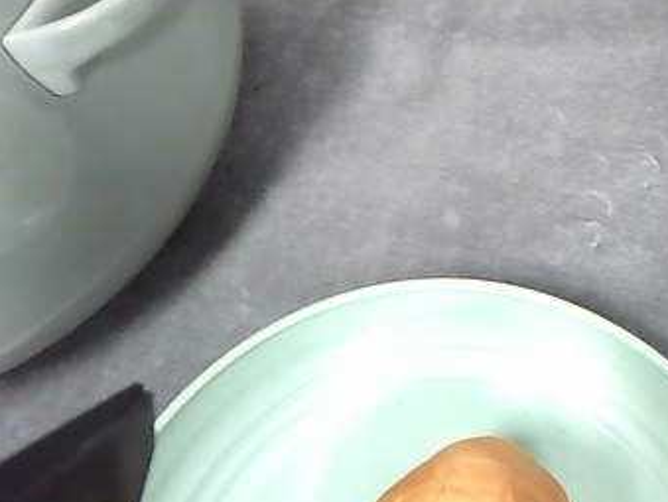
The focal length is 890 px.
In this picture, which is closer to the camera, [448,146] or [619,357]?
[619,357]

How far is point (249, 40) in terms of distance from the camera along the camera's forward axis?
0.377m

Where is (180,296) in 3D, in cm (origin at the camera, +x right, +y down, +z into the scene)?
(-5.5, 1.6, 33.0)

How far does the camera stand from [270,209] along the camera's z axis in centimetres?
33.5

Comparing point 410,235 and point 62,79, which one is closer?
point 62,79

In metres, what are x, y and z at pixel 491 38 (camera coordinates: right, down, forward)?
(0.061, -0.083, 0.339)

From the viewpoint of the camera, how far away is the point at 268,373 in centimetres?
28.3

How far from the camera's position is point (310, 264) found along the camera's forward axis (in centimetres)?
32.0

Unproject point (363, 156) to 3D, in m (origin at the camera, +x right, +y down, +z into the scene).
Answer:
(0.011, -0.036, 0.333)

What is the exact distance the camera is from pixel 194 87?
11.55 inches

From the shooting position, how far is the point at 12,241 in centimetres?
26.5

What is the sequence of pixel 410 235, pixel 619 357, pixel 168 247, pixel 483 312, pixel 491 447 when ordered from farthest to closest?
pixel 168 247 > pixel 410 235 > pixel 483 312 > pixel 619 357 > pixel 491 447

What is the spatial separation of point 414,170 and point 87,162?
0.377 ft

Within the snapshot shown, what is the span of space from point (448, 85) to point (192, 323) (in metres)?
0.129

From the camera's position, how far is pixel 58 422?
0.322 m

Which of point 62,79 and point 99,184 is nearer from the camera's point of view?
point 62,79

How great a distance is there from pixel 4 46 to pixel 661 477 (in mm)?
208

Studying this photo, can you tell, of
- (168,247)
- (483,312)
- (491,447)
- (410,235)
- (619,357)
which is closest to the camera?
(491,447)

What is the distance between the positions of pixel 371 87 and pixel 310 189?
0.049m

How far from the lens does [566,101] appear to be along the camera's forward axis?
0.317m

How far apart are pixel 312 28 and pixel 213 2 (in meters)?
0.071

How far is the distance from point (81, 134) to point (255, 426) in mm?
102

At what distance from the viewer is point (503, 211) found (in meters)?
0.305
